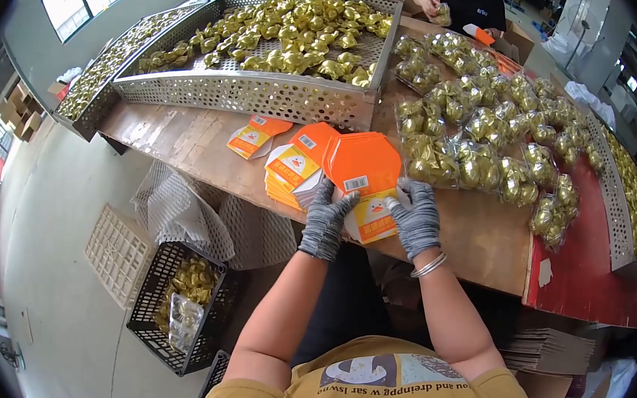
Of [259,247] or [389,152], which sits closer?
[389,152]

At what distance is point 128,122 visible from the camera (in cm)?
65.2

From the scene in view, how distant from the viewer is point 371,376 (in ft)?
0.728

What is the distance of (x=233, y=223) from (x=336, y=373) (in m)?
0.740

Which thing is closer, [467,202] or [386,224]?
[386,224]

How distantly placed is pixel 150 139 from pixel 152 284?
531 mm

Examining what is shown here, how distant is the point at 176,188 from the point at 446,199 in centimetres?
106.6

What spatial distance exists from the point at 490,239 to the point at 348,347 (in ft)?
1.212

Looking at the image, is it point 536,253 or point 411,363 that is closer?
point 411,363

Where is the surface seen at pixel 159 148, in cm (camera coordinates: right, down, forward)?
(-46.4, -14.8, 56.2)

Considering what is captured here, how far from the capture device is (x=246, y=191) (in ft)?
1.583

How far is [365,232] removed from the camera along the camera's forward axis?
1.278ft

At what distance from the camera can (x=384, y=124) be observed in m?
0.546

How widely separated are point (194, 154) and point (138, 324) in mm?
707

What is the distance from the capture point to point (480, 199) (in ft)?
1.441

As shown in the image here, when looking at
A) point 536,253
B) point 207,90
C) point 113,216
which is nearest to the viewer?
point 536,253

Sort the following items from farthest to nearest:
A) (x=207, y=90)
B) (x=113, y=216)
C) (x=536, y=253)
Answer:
(x=113, y=216) > (x=207, y=90) > (x=536, y=253)

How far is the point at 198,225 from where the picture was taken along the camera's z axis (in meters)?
0.790

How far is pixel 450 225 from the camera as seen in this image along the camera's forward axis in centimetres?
42.4

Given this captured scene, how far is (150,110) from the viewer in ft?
2.159

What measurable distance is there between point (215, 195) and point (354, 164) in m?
0.770

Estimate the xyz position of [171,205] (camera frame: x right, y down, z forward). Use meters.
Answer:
(-0.623, 0.026, 0.858)

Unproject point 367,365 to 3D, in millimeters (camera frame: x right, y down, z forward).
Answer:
(63, 216, 245)
